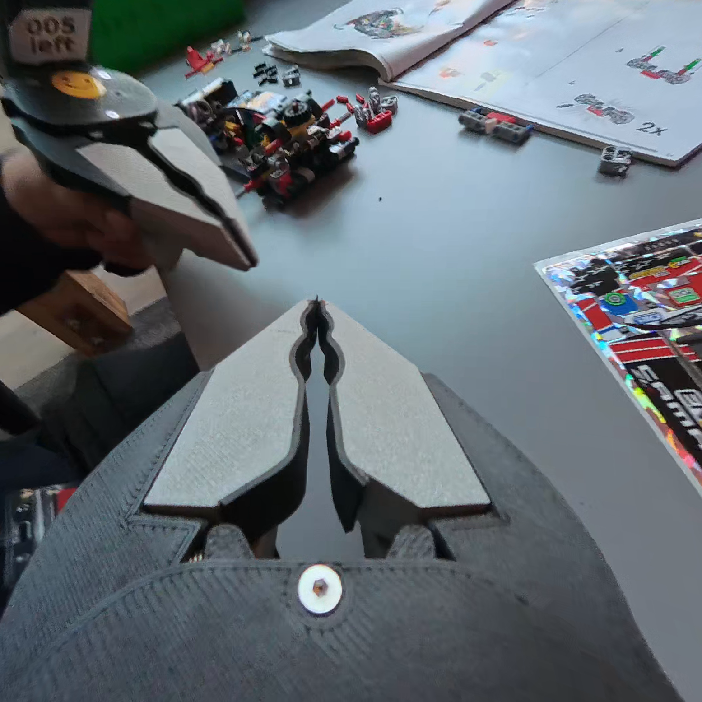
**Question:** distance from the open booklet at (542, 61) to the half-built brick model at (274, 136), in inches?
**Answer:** 9.3

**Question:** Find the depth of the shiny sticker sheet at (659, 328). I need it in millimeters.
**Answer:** 178

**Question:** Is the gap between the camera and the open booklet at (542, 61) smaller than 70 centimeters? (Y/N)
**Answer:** Y

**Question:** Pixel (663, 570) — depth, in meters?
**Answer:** 0.134

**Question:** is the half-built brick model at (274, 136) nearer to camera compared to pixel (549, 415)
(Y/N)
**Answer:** N

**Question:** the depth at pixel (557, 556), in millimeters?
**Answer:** 62

